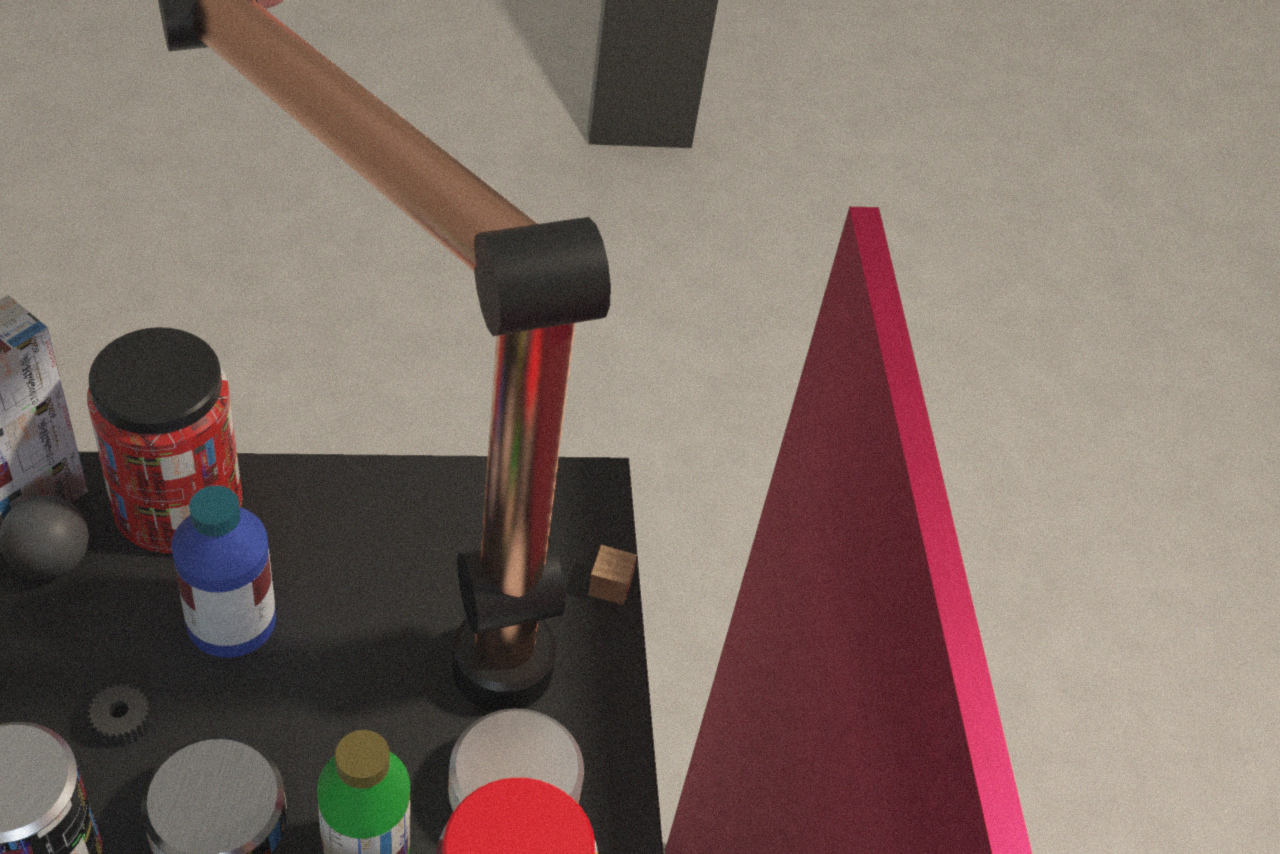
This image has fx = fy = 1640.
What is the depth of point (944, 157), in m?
2.63
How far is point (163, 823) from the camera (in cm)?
98.0
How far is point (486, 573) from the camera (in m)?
1.00
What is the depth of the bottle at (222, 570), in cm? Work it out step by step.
Physical size ≈ 5.7 cm
Edges: (177, 578), (269, 563)
Size in pixels = √((269 - 177)² + (578 - 563)²) = 93 px
Depth = focal length × physical size / size in pixels = 1640 × 5.7 / 93 = 100.5 cm
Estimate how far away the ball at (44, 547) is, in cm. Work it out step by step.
Physical size ≈ 5.5 cm
Edges: (44, 495), (44, 578)
Size in pixels = 578 - 495 = 83 px
Depth = focal length × physical size / size in pixels = 1640 × 5.5 / 83 = 108.7 cm
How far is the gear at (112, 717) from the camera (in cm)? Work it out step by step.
Physical size ≈ 3.7 cm
Edges: (90, 724), (149, 706)
Size in pixels = √((149 - 90)² + (724 - 706)²) = 62 px
Depth = focal length × physical size / size in pixels = 1640 × 3.7 / 62 = 97.9 cm
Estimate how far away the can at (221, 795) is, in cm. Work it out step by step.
Physical size ≈ 8.4 cm
Edges: (143, 795), (284, 795)
Size in pixels = 284 - 143 = 141 px
Depth = focal length × physical size / size in pixels = 1640 × 8.4 / 141 = 97.7 cm
